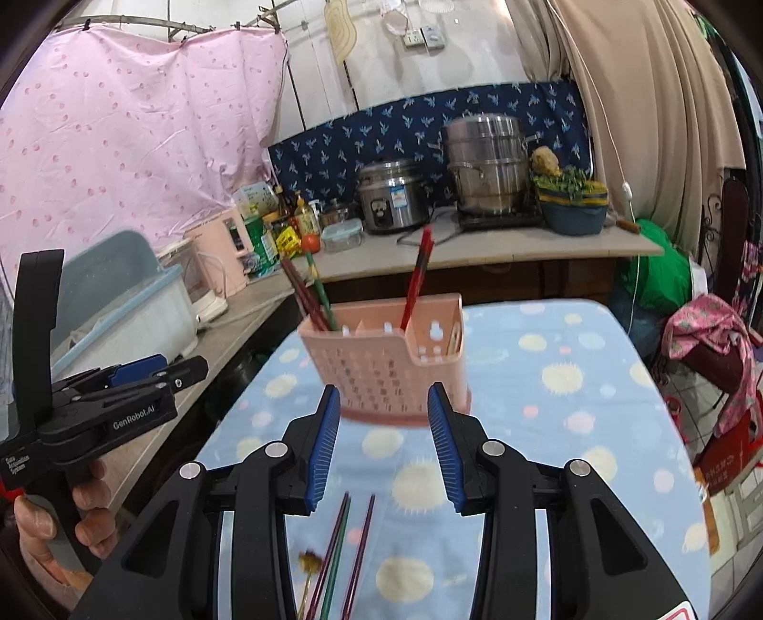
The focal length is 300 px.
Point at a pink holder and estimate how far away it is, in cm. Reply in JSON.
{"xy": [382, 369], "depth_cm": 31.9}
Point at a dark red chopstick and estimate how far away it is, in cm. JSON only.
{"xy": [335, 534], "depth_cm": 24.8}
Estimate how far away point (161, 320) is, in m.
0.46
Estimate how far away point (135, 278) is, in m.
0.55
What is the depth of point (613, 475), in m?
0.21
